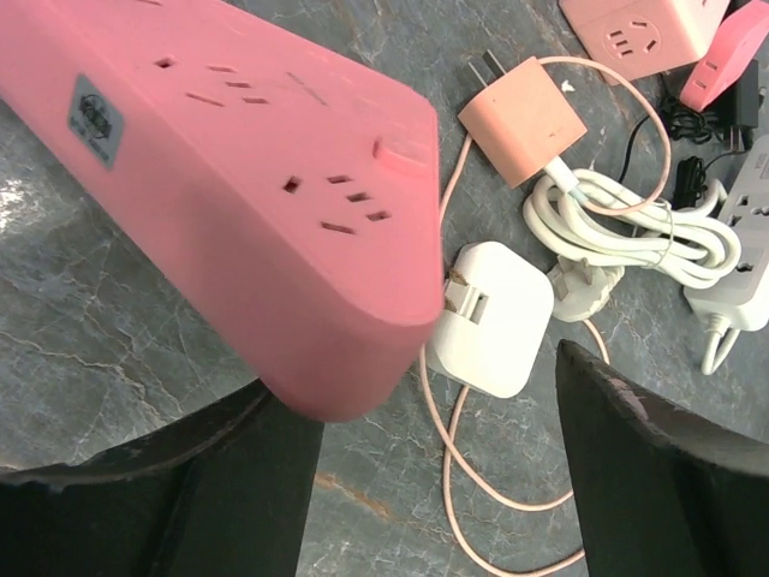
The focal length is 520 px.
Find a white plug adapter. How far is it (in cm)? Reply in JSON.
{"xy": [483, 343], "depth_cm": 23.5}
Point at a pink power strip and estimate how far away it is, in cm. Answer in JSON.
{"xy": [745, 29], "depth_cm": 30.1}
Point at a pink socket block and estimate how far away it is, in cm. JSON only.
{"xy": [208, 183], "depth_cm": 8.7}
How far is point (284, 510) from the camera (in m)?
0.107
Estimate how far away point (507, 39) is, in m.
0.258
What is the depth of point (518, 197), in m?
0.267
